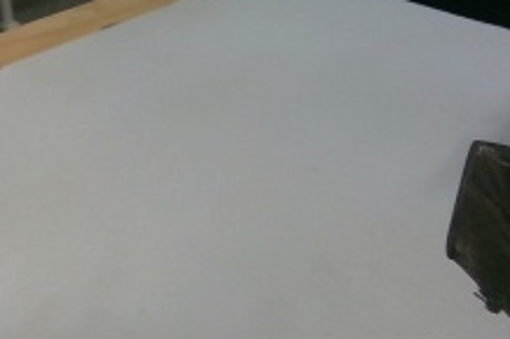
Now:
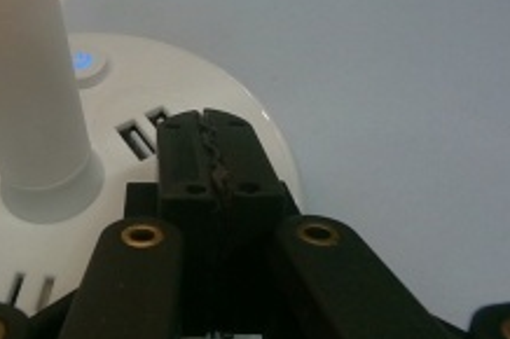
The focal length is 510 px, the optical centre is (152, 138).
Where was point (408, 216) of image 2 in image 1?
[43, 314]
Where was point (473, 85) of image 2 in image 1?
[102, 219]
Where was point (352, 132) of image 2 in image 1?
[19, 264]
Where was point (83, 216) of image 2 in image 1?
out of view
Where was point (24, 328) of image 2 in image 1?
on the gripper
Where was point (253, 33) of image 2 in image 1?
out of view
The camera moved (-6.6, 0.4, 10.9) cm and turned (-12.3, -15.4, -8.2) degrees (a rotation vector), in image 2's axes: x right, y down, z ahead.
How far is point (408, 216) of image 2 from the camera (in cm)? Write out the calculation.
Match in image 1: (43, 314)
Lens distortion: small
With the camera's turn undone = (43, 314) rotated by (12.3, 15.4, 8.2) degrees = (169, 189)
Shift in x = 169 - 408 = -239 px
Pixels from centre = 169 - 152 = 17 px
Depth = (focal length * move right - pixels from centre * move ahead) / shift = (510 * (-6.6) - 17 * 10.9) / (-239) = (-3366 - 185.3) / (-239) = -3551.3 / (-239) = 14.9 cm
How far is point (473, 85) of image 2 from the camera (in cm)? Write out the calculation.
Match in image 1: (102, 219)
Lens distortion: small
With the camera's turn undone = (102, 219) rotated by (12.3, 15.4, 8.2) degrees = (237, 111)
Shift in x = 237 - 473 = -236 px
Pixels from centre = 237 - 152 = 85 px
Depth = (focal length * move right - pixels from centre * move ahead) / shift = (510 * (-6.6) - 85 * 10.9) / (-236) = (-3366 - 926.5) / (-236) = -4292.5 / (-236) = 18.2 cm
